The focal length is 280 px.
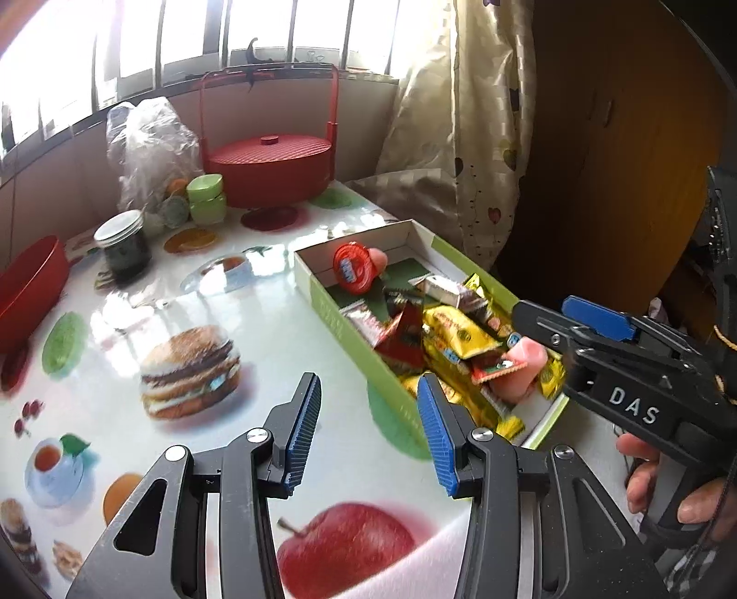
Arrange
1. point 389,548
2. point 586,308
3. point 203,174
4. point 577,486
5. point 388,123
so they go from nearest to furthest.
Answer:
point 577,486 → point 389,548 → point 586,308 → point 203,174 → point 388,123

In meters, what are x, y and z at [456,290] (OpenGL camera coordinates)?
(0.080, 0.017, -0.244)

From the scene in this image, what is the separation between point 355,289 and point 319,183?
0.842 feet

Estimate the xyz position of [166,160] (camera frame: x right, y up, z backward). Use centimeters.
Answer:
(-28.9, 21.5, -28.9)

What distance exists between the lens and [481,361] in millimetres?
195

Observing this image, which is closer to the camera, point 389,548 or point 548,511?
point 548,511

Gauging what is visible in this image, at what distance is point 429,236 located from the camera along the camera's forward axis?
0.980 ft

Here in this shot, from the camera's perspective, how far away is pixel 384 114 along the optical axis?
24.43 inches

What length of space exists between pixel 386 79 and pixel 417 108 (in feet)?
0.396

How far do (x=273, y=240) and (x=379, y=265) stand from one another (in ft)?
0.475

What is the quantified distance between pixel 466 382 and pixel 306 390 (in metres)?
0.123

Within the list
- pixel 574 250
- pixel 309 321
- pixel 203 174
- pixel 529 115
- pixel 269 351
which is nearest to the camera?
pixel 269 351

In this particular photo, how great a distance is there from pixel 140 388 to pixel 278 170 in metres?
0.326

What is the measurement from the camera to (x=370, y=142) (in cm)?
65.0

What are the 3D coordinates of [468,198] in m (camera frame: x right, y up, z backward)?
(0.230, 0.249, -0.577)

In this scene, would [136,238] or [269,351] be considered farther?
[136,238]

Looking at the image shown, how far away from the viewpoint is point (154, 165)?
0.278 meters

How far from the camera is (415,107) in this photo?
0.572 m

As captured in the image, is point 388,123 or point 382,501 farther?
point 388,123

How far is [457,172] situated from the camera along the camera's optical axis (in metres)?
0.551

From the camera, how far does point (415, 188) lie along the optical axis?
1.942 feet

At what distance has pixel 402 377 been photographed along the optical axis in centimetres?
19.1

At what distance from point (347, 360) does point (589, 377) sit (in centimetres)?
16.9
